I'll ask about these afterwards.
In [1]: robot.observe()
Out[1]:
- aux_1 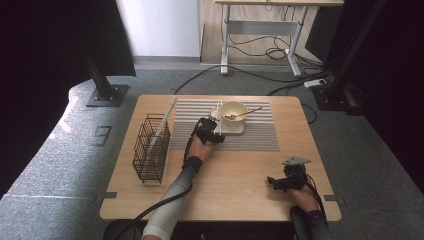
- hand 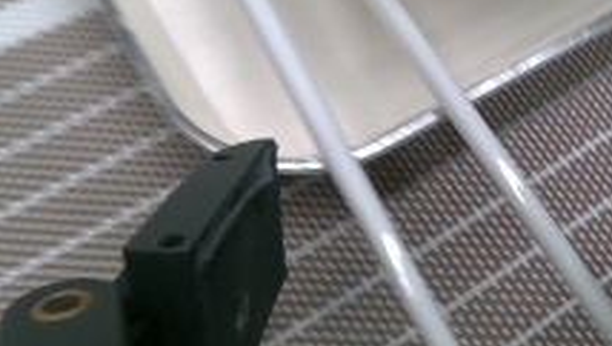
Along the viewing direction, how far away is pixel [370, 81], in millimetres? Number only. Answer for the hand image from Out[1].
138
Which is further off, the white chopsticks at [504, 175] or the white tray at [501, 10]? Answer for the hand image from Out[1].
white tray
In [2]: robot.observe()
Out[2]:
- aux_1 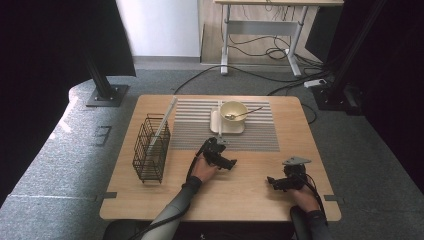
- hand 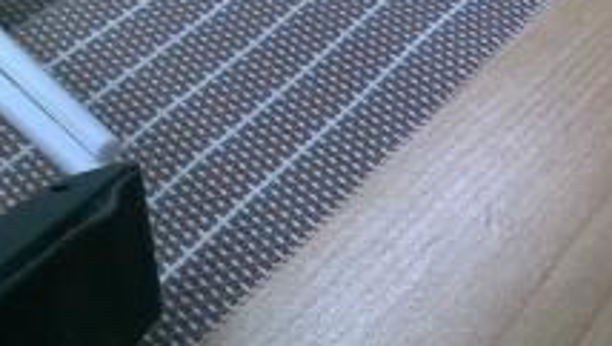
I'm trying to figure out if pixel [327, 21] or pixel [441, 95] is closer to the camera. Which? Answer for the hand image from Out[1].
pixel [441, 95]
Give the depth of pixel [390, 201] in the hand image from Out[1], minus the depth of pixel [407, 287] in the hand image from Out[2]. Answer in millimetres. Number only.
26
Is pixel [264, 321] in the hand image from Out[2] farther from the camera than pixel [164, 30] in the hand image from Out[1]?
no
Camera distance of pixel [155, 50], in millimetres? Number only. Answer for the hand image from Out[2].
133
